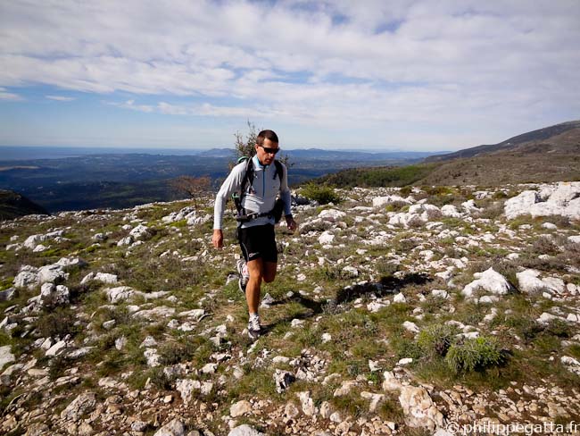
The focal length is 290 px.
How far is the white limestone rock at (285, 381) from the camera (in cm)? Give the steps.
Edge pixels: (279, 369), (279, 393)
Physical size ≈ 31.7 cm
Apparent size = 393 - 369 = 24 px
Depth = focal length × physical size / apparent size = 290 × 31.7 / 24 = 383.0 cm
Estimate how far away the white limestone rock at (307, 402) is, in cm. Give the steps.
Edge pixels: (302, 391), (312, 416)
Physical size ≈ 33.1 cm
Apparent size = √((312 - 302)² + (416 - 391)²) = 27 px
Depth = focal length × physical size / apparent size = 290 × 33.1 / 27 = 355.5 cm
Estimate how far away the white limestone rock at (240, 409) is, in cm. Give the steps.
Edge pixels: (229, 412), (250, 403)
Physical size ≈ 28.3 cm
Apparent size = √((250 - 229)² + (412 - 403)²) = 23 px
Depth = focal length × physical size / apparent size = 290 × 28.3 / 23 = 356.8 cm
